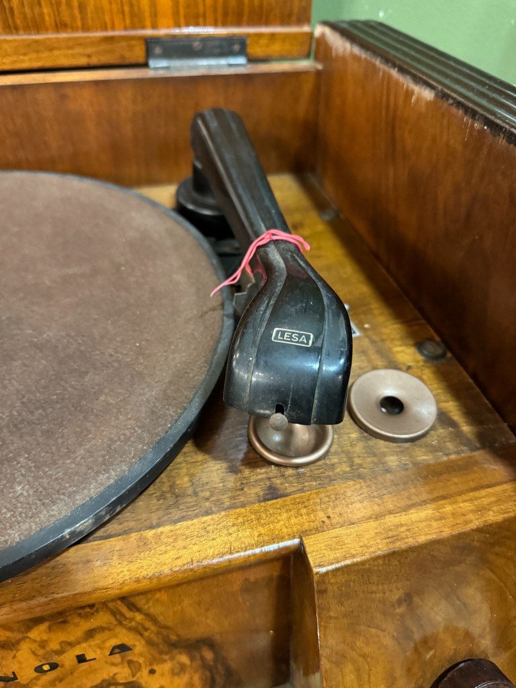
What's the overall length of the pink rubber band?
7.0cm.
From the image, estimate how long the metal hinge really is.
8.9cm.
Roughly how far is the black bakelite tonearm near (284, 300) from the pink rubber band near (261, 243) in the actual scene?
7.5cm.
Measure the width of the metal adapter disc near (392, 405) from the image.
5.9cm.
